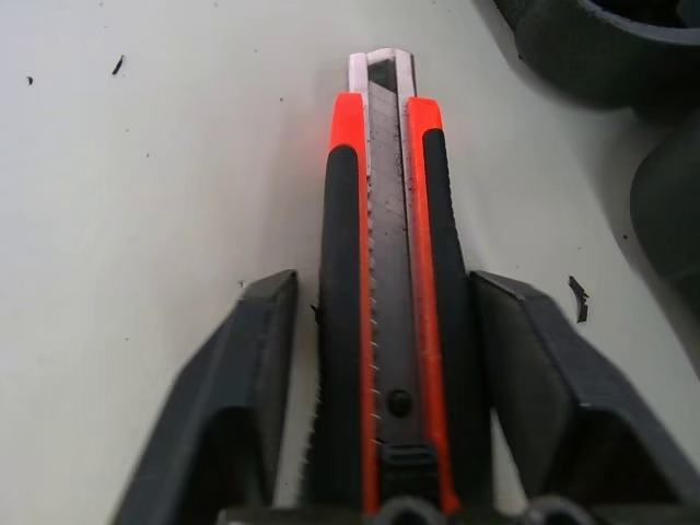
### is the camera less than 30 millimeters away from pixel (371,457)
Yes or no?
no

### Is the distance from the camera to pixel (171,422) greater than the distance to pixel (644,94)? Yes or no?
no

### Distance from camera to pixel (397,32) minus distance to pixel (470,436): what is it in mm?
44

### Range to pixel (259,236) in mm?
101

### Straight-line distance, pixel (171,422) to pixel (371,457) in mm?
34

